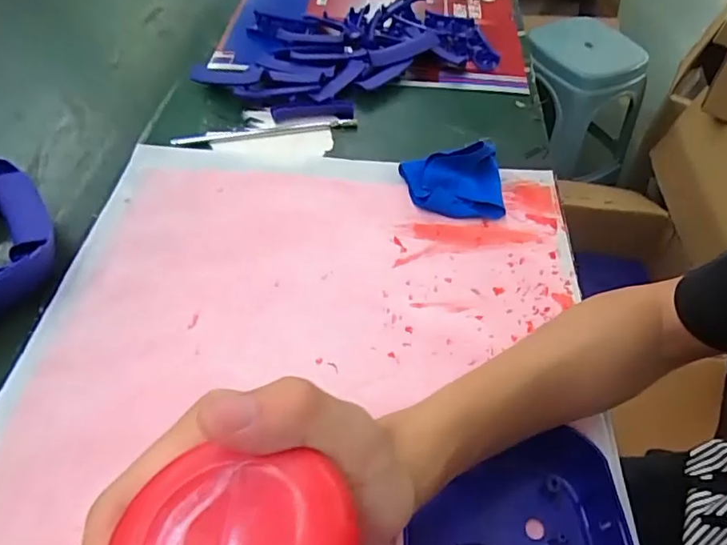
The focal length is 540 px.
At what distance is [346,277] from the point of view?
1.476 ft

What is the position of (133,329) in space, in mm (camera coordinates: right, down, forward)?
(-158, 39, 416)

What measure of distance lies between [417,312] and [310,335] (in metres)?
0.082

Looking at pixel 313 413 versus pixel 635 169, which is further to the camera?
pixel 635 169

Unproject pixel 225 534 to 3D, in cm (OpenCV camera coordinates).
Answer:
(-3.5, 6.9, 15.4)

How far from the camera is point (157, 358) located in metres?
0.401

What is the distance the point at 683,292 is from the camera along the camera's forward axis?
31.8cm

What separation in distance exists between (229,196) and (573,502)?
37.0 cm

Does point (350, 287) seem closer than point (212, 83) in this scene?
Yes

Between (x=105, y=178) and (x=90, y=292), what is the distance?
152 mm

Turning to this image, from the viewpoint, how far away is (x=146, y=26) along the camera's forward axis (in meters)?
0.701

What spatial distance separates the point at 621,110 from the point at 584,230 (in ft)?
2.505

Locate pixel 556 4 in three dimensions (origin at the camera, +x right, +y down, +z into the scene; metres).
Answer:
(0.673, -0.937, 1.762)

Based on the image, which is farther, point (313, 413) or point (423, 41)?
point (423, 41)

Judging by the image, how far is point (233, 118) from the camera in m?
0.591

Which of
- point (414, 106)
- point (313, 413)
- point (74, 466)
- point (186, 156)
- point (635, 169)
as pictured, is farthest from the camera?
point (635, 169)

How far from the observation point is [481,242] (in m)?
0.474

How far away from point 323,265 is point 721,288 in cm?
29.4

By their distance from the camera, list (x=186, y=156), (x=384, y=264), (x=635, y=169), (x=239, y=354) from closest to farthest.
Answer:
(x=239, y=354), (x=384, y=264), (x=186, y=156), (x=635, y=169)

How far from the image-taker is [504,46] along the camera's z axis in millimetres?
741

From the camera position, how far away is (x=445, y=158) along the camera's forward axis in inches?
20.02

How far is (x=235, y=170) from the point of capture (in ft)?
1.760

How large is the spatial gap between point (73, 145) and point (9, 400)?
0.909 ft
